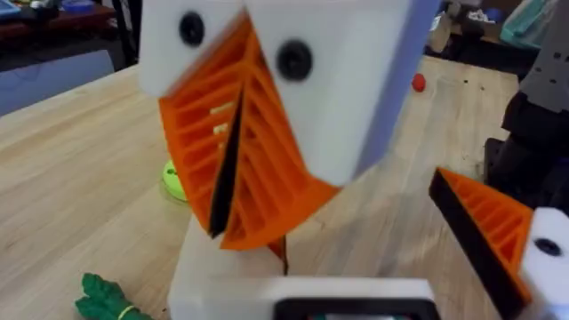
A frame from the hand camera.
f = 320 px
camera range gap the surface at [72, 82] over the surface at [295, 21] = 133 centimetres
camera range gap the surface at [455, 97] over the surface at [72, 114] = 15 centimetres
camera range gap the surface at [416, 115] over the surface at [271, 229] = 50 centimetres
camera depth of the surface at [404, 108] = 62 centimetres
